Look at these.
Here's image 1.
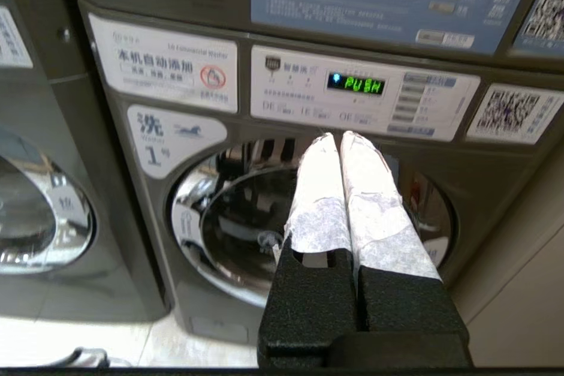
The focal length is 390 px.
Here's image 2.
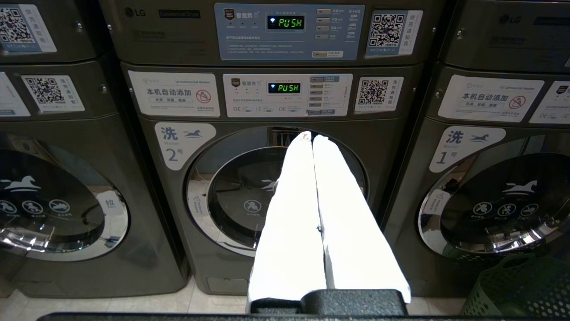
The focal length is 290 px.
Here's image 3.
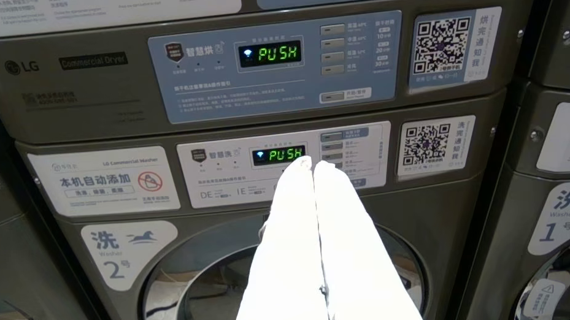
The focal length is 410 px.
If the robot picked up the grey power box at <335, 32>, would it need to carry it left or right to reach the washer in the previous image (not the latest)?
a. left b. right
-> a
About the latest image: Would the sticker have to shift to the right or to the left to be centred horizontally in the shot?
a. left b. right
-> b
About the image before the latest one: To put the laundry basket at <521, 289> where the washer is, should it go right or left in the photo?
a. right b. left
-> b
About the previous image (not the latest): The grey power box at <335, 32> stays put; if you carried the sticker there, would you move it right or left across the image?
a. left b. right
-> a
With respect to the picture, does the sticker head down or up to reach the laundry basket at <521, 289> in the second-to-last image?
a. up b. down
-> b
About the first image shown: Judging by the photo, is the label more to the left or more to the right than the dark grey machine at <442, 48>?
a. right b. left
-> b
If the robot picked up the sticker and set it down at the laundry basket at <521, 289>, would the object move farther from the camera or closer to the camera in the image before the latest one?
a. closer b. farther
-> b
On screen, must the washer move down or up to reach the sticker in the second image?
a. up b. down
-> a
